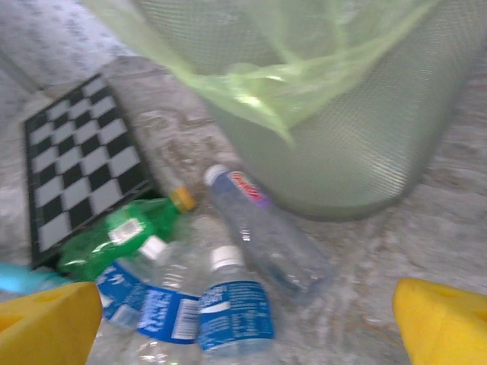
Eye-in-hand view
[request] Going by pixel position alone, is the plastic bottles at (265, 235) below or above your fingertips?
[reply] The plastic bottles at (265, 235) appears above the fingertips in the image.
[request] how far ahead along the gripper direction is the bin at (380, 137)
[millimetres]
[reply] Close to 105 millimetres.
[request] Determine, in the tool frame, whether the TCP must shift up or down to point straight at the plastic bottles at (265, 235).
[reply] It's down.
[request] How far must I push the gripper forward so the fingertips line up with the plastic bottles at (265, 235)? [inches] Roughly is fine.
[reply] Close to 6 inches.
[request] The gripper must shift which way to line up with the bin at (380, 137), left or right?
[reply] For the bin at (380, 137), it's right.
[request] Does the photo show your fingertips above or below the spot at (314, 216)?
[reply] In the photo, the fingertips are below the spot at (314, 216).
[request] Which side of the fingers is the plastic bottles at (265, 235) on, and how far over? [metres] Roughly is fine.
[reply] About 0.02 metres right.
